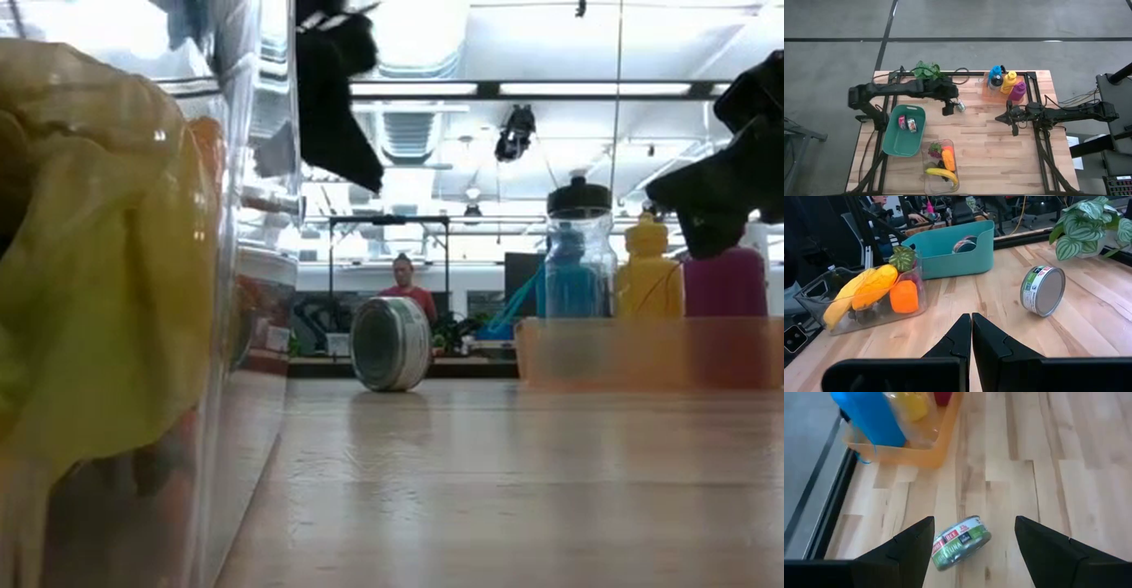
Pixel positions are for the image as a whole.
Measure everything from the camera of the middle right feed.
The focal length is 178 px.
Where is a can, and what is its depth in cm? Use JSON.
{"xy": [1042, 289], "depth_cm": 28.0}
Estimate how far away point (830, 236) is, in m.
2.670
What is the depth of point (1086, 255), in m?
0.463
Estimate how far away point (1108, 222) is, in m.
0.402
